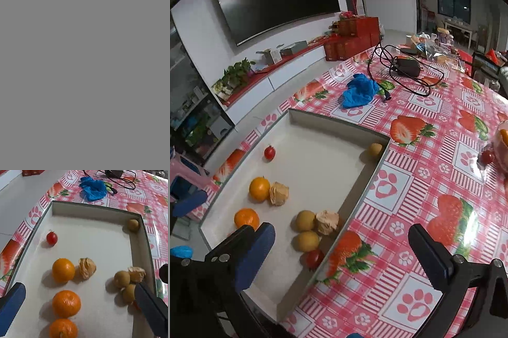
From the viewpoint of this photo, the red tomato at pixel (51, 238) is 22.9cm away.
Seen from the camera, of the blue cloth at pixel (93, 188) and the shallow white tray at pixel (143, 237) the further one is the blue cloth.
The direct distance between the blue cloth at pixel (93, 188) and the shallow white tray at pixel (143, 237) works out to 23.2cm.
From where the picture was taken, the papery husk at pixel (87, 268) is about 19.0cm away.
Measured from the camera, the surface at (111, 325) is 16.5cm away.
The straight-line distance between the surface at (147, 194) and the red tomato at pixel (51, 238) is 38.0cm.
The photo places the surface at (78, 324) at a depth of 16.4cm.
